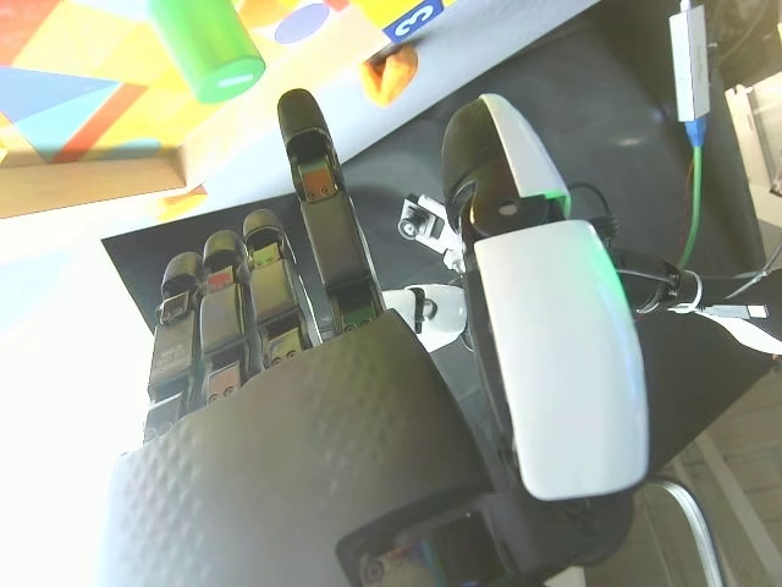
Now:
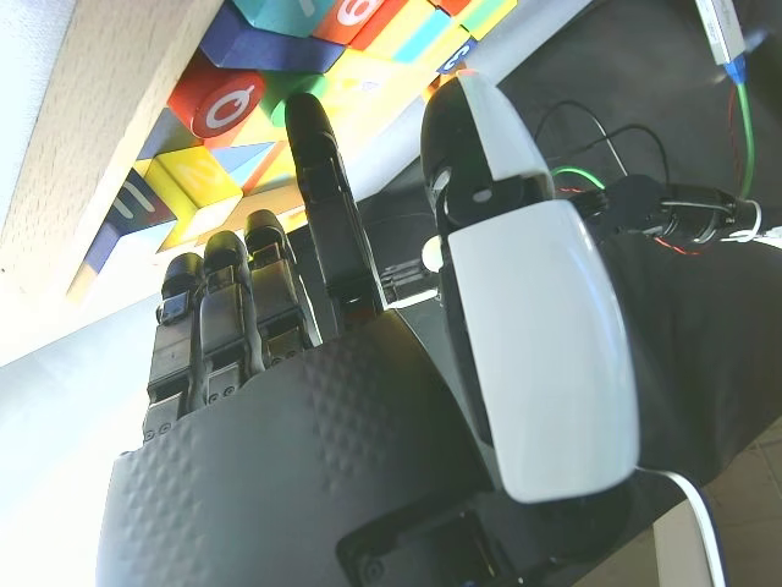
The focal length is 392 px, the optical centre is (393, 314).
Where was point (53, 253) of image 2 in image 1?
out of view
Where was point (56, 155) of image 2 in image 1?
out of view
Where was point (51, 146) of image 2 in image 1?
out of view
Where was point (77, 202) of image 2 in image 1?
out of view
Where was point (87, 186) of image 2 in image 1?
out of view
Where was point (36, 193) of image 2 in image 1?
out of view
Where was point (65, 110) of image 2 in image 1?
out of view
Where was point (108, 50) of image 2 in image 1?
out of view
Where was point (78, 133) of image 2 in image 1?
out of view
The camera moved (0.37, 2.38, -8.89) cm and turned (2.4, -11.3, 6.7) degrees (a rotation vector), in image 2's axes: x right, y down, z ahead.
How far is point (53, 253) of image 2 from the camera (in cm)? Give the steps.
Match in image 1: out of view, so can't triangulate
Depth ≈ 13.8 cm
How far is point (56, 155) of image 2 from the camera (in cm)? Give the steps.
Match in image 1: out of view, so can't triangulate
Depth ≈ 12.3 cm
